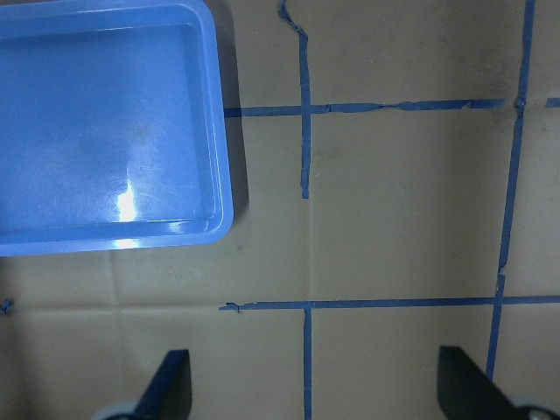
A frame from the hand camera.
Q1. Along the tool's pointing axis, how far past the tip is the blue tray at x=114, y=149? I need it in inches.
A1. 12.5

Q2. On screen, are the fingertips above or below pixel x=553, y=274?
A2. below

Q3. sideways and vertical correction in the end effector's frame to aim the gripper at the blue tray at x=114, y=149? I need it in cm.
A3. 20.7 left, 9.9 up

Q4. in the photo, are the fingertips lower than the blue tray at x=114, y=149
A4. yes

